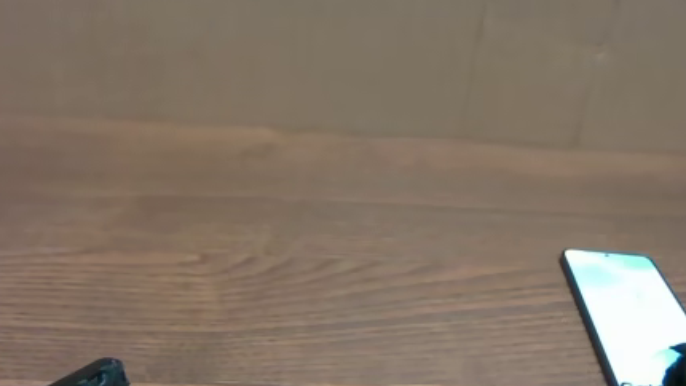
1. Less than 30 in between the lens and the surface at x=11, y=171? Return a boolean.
True
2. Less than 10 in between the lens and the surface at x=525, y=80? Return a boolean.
False
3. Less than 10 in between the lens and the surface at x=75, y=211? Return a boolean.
False
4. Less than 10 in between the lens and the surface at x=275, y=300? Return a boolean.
False
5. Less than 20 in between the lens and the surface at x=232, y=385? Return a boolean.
True
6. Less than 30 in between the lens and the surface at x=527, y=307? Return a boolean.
True
